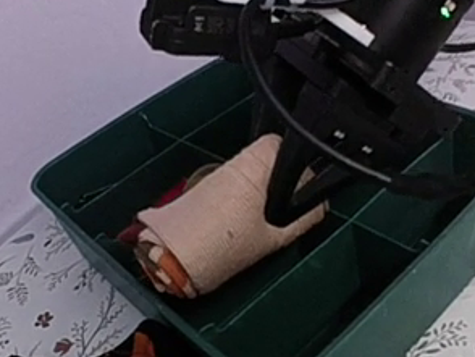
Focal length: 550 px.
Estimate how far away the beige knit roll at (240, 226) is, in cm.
28.3
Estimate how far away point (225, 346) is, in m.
0.286
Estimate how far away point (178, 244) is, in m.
0.265
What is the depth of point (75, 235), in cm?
37.0
